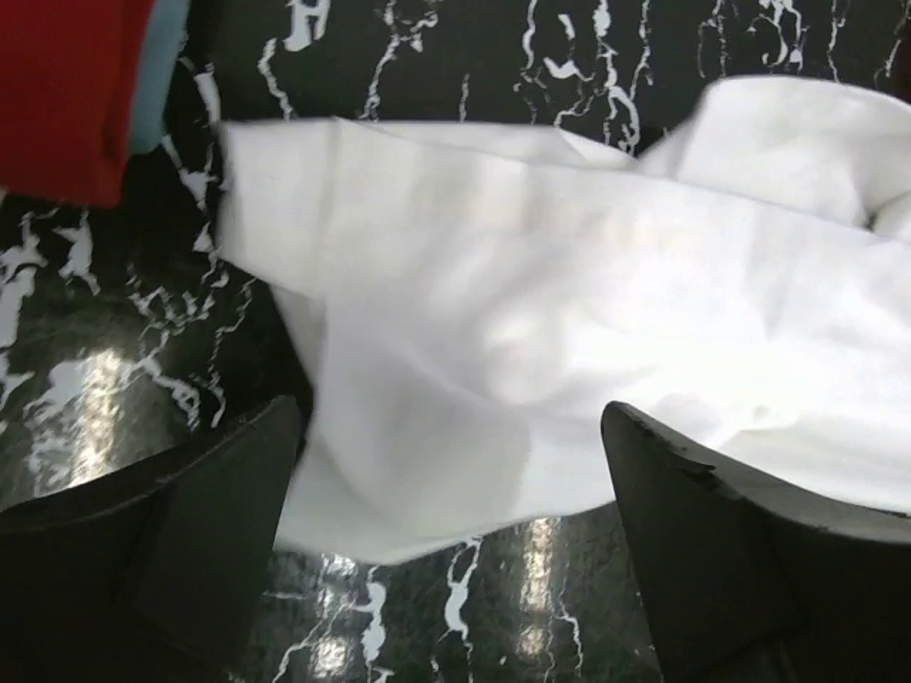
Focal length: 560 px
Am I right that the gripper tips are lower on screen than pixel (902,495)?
No.
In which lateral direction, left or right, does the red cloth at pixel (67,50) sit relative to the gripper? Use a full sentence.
From the hand's current position, the red cloth at pixel (67,50) is to the left.
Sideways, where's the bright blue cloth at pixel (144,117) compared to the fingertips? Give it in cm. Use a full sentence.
The left/right gap between the gripper fingers and the bright blue cloth at pixel (144,117) measures 8.9 centimetres left.
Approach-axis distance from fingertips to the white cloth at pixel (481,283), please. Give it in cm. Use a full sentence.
The forward distance from the fingertips along the gripper's axis to the white cloth at pixel (481,283) is 6.4 centimetres.
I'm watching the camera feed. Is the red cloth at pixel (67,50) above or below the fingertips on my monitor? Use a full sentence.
In the picture, the red cloth at pixel (67,50) is above the fingertips.
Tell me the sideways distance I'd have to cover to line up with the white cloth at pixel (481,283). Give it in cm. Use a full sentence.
The TCP must translate sideways to align with the white cloth at pixel (481,283), by 1.0 centimetres right.
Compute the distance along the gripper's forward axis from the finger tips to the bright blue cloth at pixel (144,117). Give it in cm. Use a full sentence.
To be level with the bright blue cloth at pixel (144,117), the gripper must still advance 7.1 centimetres.
